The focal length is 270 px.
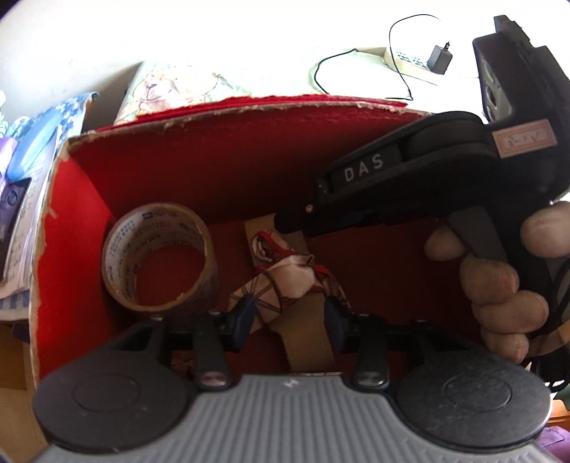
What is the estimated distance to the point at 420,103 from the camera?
1.394 ft

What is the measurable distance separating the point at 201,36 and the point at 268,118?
44.5cm

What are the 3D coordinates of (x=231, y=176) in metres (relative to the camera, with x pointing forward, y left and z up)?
(0.184, 0.045, 0.045)

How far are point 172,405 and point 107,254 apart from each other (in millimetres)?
150

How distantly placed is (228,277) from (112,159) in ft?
0.430

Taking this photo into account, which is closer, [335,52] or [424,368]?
[424,368]

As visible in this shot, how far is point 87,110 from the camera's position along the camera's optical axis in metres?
0.328

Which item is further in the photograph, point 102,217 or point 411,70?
point 411,70

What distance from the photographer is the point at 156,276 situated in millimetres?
205

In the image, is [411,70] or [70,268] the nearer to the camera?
[70,268]

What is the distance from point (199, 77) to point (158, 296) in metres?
0.355

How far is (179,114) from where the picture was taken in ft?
0.416

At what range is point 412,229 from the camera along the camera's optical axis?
0.843 feet

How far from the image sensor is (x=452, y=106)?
45.9cm

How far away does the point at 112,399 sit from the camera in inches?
1.71

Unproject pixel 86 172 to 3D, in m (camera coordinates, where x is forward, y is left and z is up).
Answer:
(0.129, 0.134, 0.043)

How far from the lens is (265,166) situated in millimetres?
185

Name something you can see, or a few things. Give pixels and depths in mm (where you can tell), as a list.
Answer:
- tan strap [306, 331]
- red box [214, 167]: 171 mm
- tape roll [157, 256]: 212 mm
- patterned scarf [285, 274]
